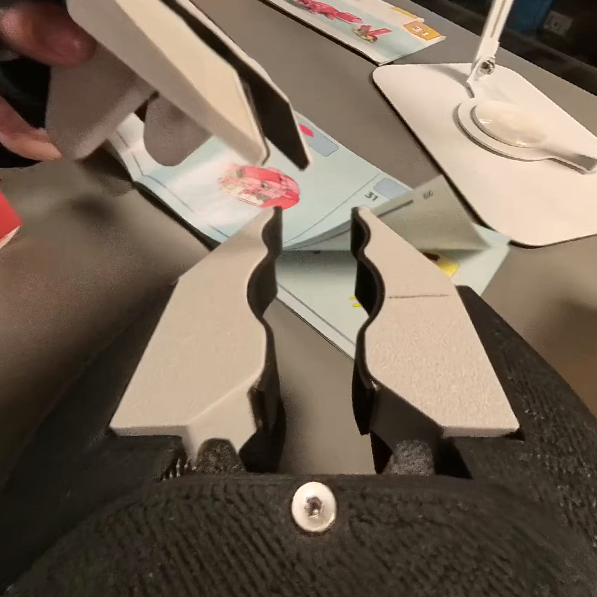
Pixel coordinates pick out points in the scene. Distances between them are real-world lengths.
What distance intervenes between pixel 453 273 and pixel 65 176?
0.764 ft

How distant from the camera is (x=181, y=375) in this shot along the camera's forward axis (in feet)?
0.252

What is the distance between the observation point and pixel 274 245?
0.129 m

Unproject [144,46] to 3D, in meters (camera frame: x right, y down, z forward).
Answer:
(-0.040, -0.066, 0.091)

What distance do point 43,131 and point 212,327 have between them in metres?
0.133

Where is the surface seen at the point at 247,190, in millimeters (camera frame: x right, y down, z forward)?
(-31, -69, 226)

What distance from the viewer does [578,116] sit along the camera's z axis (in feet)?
1.044

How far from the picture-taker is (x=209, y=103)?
0.312 ft

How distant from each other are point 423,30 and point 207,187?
0.344 m

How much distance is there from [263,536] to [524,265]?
22.4 cm

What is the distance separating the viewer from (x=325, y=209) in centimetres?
22.6

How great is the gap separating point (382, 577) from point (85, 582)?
0.113 ft

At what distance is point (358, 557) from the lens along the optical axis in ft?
0.166

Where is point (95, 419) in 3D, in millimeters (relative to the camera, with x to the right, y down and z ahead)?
(-35, 20, 71)

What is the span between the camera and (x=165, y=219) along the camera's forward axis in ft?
0.697

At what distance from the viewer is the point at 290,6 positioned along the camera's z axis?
370mm

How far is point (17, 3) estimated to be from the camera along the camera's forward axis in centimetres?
9.8
